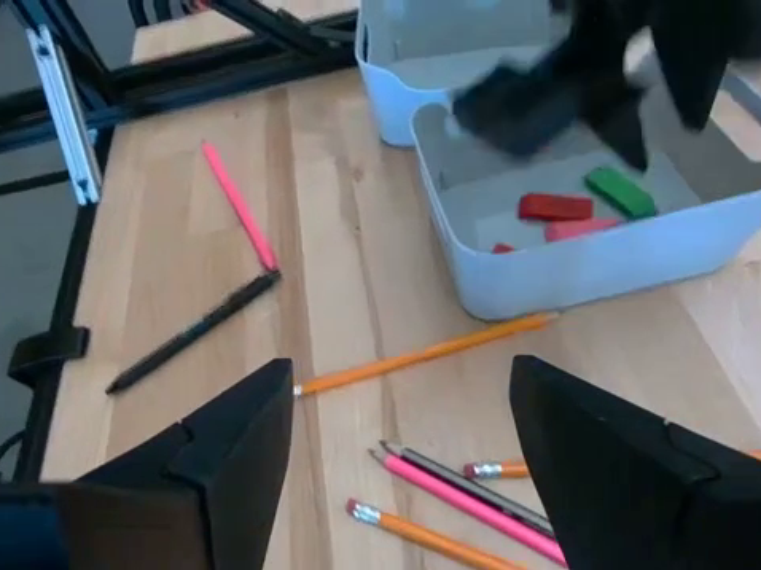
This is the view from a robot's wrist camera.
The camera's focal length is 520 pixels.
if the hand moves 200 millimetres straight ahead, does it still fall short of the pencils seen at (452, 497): no
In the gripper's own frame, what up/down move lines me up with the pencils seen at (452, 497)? down 144 millimetres
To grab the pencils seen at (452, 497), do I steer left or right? right
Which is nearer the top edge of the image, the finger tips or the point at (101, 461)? the finger tips
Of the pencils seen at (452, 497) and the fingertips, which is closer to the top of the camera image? the fingertips
